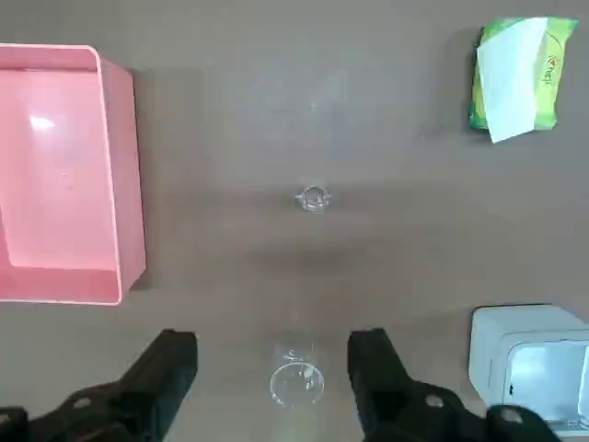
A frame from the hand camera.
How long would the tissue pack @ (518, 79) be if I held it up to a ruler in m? 0.143
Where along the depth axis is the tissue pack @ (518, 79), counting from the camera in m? 0.434
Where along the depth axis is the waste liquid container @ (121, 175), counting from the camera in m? 0.465
